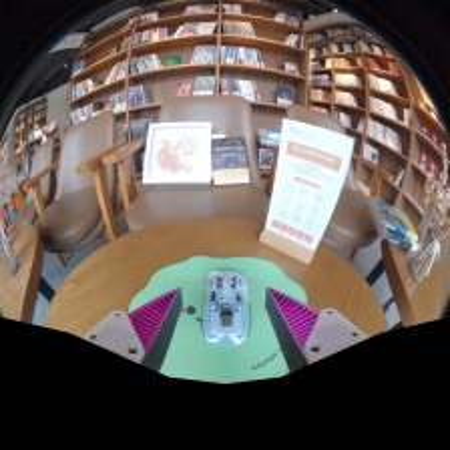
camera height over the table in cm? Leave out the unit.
22.6
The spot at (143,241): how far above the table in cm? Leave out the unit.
0.0
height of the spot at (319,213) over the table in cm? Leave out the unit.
9.3
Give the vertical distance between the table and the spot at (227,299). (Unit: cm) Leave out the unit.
2.5
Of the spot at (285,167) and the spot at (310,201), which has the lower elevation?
spot at (310,201)
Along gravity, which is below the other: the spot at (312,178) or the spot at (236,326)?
spot at (236,326)
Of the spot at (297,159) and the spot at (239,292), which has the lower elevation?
spot at (239,292)
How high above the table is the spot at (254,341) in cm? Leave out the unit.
0.0
